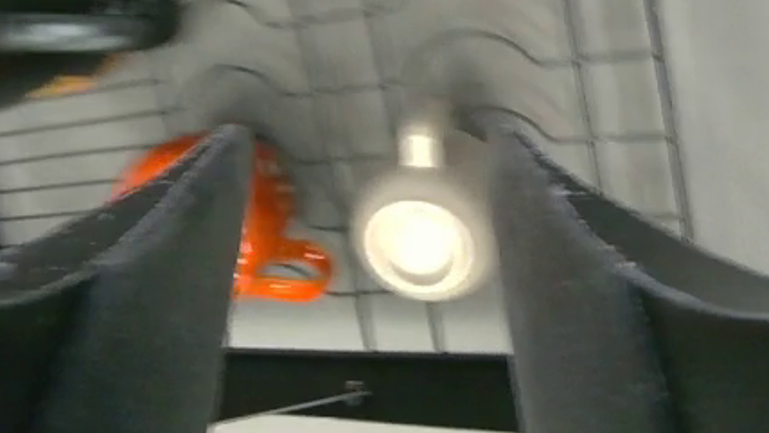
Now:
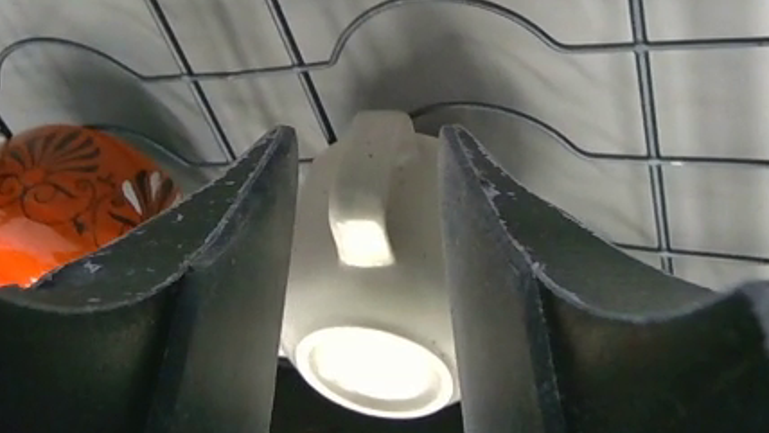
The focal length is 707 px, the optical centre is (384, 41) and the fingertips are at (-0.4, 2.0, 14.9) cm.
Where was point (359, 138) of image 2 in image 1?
[419, 106]
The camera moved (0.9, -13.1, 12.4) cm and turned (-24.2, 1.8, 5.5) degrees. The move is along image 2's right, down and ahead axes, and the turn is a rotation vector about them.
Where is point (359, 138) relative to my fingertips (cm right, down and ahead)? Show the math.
In image 1: (419, 106)
Lens distortion: small
With the camera's turn undone = (419, 106) rotated by (24.2, -1.8, -5.5) degrees = (389, -204)
Shift in y = -204 - 138 = -342 px
Pixels from centre = -204 - 41 = -245 px
Depth = (focal length * move down - pixels from centre * move ahead) / shift = (707 * (-13.1) - (-245) * 12.4) / (-342) = (-9261.7 - (-3038)) / (-342) = -6223.7 / (-342) = 18.2 cm
Right of the camera = (x - centre x) * depth / focal length = (359 - 384) * 18.2 / 707 = -0.6 cm
Down from the camera = (y - centre y) * depth / focal length = (138 - 41) * 18.2 / 707 = 2.5 cm
From the fingertips = (right, down, depth) - fingertips = (-0.6, 2.5, 18.2) - (-0.4, 2.0, 14.9) = (-0.2, 0.5, 3.3) cm
Would the fingertips close on that exact spot? no
